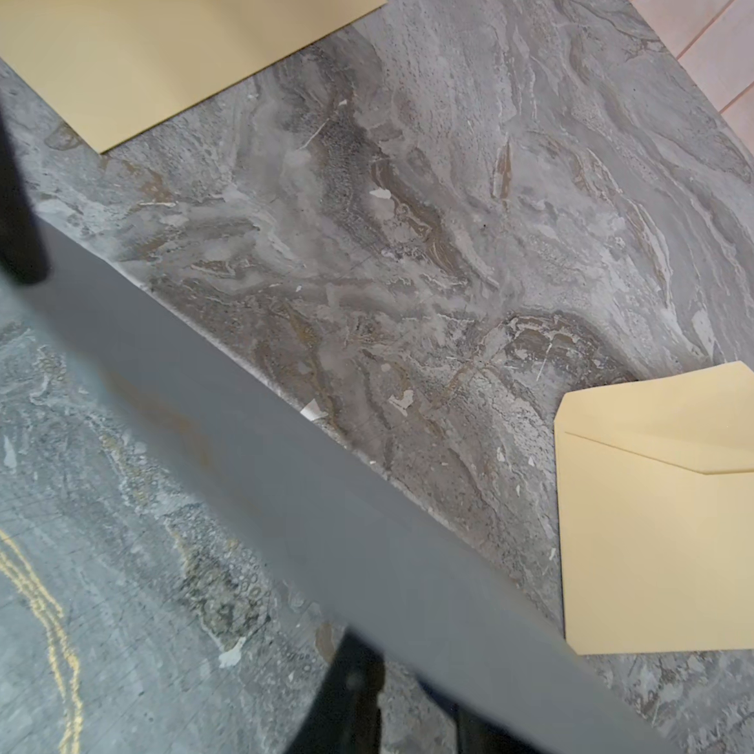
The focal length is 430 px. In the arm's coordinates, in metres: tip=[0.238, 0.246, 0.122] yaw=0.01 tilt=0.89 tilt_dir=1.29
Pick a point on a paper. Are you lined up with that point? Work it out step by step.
Paper: at (123, 50)
Going straight down, the gripper lands at: (343, 577)
Error right in the image: about -0.138 m
Error up in the image: about 0.240 m
Image right, in the arm's axes = (cos(yaw), sin(yaw)) = (cos(0.01), sin(0.01)) = (1.000, 0.010)
Image up, in the arm's axes = (-sin(yaw), cos(yaw)) = (-0.010, 1.000)
Move = error right * image right + error up * image up = -0.138 * (1.000, 0.010) + 0.240 * (-0.010, 1.000) = (-0.140, 0.239) m
Goal = tip + move = (0.238, 0.246) + (-0.140, 0.239) = (0.098, 0.485) m
Distance to move = sqrt((-0.140)^2 + 0.239^2) = 0.277 m
Lined up (within 0.02 m)? 0.277 >= 0.02, so no
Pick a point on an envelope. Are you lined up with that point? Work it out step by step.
Envelope: at (696, 562)
Going straight down, the gripper lands at: (343, 577)
Error right in the image: about 0.214 m
Error up in the image: about 0.005 m
Image right, in the arm's axes = (cos(yaw), sin(yaw)) = (cos(0.01), sin(0.01)) = (1.000, 0.010)
Image up, in the arm's axes = (-sin(yaw), cos(yaw)) = (-0.010, 1.000)
Move = error right * image right + error up * image up = 0.214 * (1.000, 0.010) + 0.005 * (-0.010, 1.000) = (0.214, 0.007) m
Goal = tip + move = (0.238, 0.246) + (0.214, 0.007) = (0.452, 0.253) m
Distance to move = sqrt(0.214^2 + 0.007^2) = 0.214 m
Lined up (within 0.02 m)? 0.214 >= 0.02, so no
